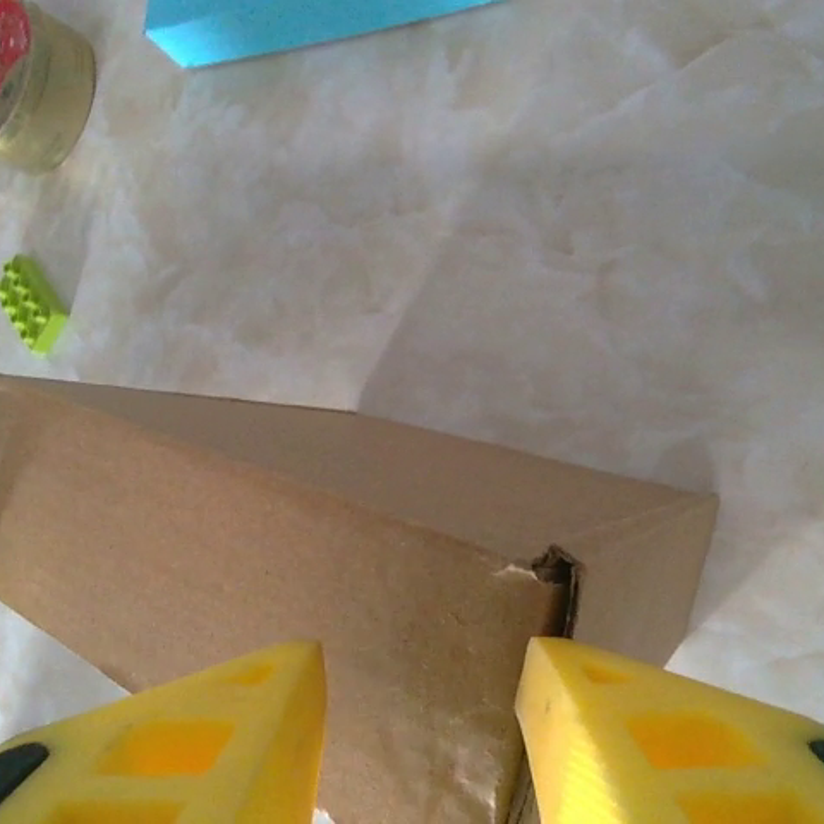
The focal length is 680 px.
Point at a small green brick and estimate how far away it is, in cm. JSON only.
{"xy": [28, 306], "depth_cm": 40.7}
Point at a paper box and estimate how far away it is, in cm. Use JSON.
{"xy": [275, 550], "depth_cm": 11.5}
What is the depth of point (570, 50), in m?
0.26
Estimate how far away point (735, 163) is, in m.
0.23
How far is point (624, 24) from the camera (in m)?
0.25
